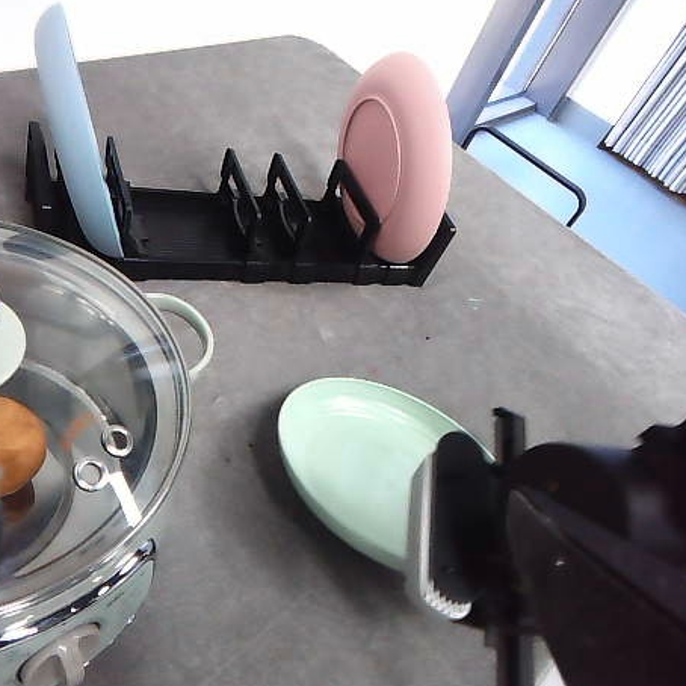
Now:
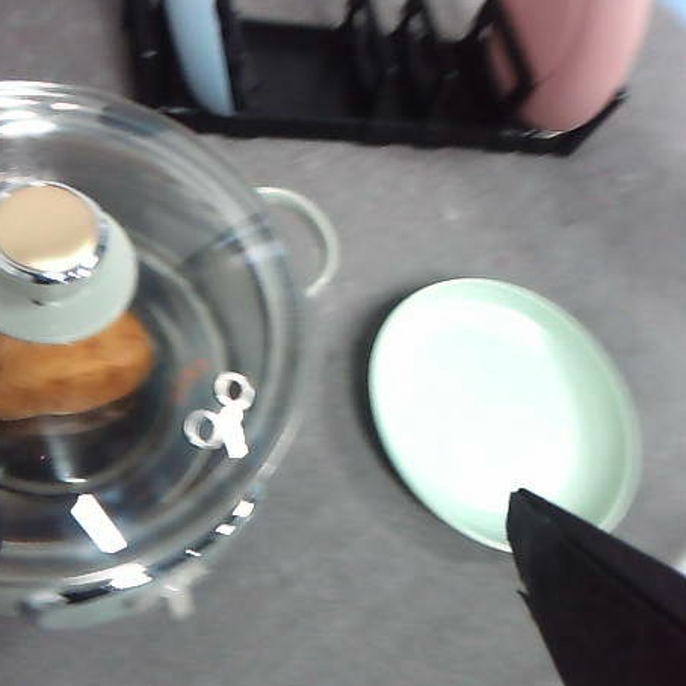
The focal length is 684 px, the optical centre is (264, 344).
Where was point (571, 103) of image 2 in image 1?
[410, 237]
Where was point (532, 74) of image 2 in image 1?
[376, 218]
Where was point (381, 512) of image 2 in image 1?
[286, 598]
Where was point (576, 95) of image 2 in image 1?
[412, 230]
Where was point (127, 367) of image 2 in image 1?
[21, 451]
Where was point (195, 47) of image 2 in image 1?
[85, 196]
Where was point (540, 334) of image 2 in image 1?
[415, 426]
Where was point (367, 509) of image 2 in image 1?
[272, 597]
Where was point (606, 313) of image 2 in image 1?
[473, 408]
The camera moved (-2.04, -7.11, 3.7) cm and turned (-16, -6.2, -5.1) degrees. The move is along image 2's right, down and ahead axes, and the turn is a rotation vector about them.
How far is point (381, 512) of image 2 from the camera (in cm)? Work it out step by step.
Match in image 1: (286, 598)
Lens distortion: small
Without the rotation = (286, 598) rotated by (16, 6.2, 5.1) degrees = (344, 402)
Parallax in y = 402 - 512 = -110 px
Pixels from centre = 402 - 344 = 58 px
Depth = (focal length * move down - pixels from centre * move ahead) / parallax = (684 * (-7.11) - 58 * 3.7) / (-110) = (-4863.24 - 214.6) / (-110) = -5077.84 / (-110) = 46.2 cm
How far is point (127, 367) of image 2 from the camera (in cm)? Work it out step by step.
Match in image 1: (21, 451)
Lens distortion: small
Without the rotation = (21, 451) rotated by (16, 6.2, 5.1) degrees = (102, 240)
Parallax in y = 240 - 367 = -127 px
Pixels from centre = 240 - 344 = -104 px
Depth = (focal length * move down - pixels from centre * move ahead) / parallax = (684 * (-7.11) - (-104) * 3.7) / (-127) = (-4863.24 - (-384.8)) / (-127) = -4478.44 / (-127) = 35.3 cm
